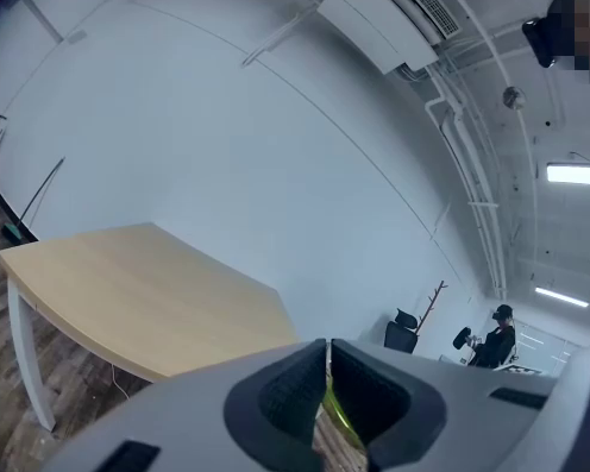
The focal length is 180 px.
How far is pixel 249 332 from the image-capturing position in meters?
0.61

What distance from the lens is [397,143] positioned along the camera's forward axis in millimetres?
1521

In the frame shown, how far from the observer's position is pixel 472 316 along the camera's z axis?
2.73 metres

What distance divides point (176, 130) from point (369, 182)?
151.8 cm

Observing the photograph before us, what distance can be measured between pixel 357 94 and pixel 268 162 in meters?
1.07

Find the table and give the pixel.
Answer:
(123,290)

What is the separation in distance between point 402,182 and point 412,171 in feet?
0.68

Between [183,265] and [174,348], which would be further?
[183,265]

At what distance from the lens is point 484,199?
55.98 inches

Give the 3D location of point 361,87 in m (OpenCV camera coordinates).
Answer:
(0.553, -1.403, 1.347)

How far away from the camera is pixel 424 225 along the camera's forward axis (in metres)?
1.75

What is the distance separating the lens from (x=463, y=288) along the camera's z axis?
2.32m

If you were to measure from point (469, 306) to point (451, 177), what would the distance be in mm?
2883

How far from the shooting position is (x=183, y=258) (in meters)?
0.89

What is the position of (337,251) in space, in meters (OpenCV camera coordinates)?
(0.349, 0.128, 1.454)

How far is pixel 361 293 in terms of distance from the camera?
62.27 inches

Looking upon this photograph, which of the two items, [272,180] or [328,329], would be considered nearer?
[272,180]

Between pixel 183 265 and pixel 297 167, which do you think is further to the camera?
pixel 297 167
